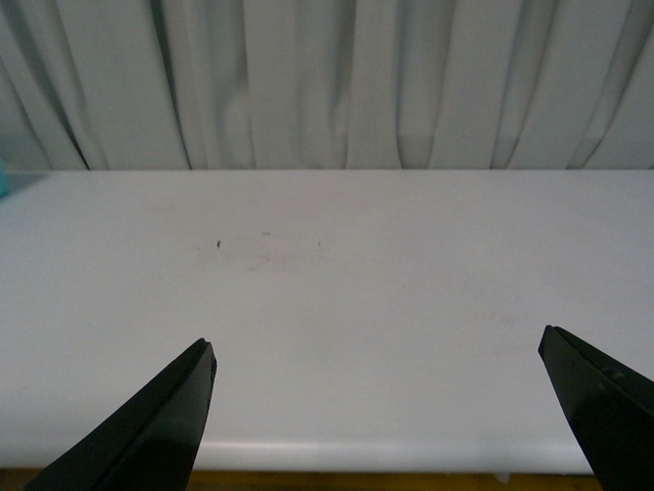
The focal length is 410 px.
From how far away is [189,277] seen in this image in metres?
0.458

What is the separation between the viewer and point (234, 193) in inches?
25.09

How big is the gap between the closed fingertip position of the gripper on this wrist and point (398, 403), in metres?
0.234

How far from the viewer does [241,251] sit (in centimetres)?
50.4

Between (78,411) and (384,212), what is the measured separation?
431mm

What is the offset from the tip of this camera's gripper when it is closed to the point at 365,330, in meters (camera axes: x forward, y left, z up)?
(0.279, -0.027, -0.053)

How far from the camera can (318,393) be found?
0.320m

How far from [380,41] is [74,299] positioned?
1.583ft

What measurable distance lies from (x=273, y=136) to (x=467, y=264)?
13.19 inches

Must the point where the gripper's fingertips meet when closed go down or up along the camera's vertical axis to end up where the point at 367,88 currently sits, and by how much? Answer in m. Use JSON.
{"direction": "up", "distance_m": 0.250}

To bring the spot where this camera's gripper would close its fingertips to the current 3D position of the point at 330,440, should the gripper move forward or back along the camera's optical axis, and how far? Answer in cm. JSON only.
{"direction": "forward", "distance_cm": 18.7}

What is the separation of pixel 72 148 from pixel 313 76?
40.8cm

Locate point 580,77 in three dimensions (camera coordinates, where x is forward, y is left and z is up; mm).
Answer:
(562, -354, 242)

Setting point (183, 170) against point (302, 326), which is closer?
point (302, 326)

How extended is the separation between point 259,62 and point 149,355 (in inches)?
15.91

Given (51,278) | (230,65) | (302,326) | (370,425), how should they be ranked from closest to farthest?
(370,425) < (302,326) < (51,278) < (230,65)

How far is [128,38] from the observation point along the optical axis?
1.772ft

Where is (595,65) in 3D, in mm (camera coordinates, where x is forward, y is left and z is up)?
(555, -369, 254)

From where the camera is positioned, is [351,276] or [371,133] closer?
[351,276]

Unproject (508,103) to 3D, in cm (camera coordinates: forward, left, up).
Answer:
(59.7, -26.7, 21.6)

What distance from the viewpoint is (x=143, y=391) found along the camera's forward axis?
79mm

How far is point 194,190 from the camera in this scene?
2.130ft

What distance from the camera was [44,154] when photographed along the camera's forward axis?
2.144 ft

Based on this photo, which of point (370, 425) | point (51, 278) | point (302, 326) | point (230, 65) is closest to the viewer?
point (370, 425)

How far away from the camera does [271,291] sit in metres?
0.435

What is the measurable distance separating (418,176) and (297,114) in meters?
0.226

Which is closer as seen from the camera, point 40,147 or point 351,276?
point 351,276
